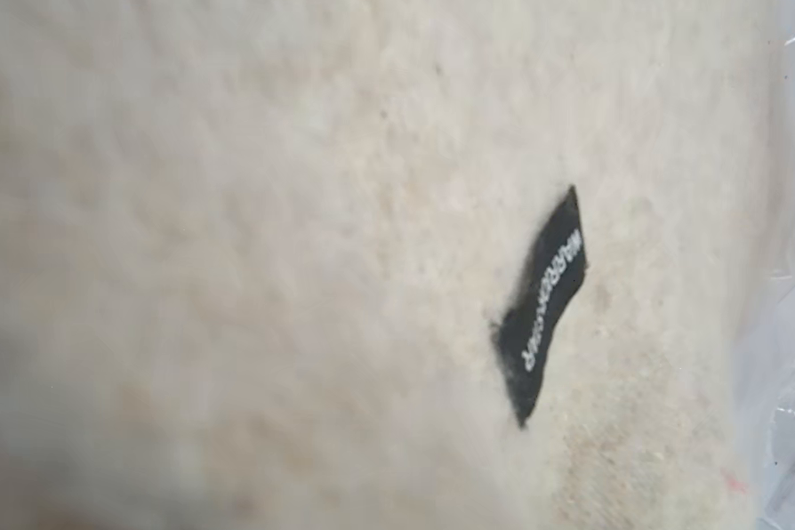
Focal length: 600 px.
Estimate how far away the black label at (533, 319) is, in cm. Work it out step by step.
Real size ≈ 4.1 cm
Edge pixels: (507, 389), (577, 205)
Size in the image = √((577 - 507)² + (389 - 205)²) = 197 px
Depth = focal length · real size / size in the image = 600 · 4.1 / 197 = 12.5 cm
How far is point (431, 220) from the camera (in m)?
0.089
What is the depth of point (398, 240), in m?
0.083
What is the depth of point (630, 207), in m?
0.145
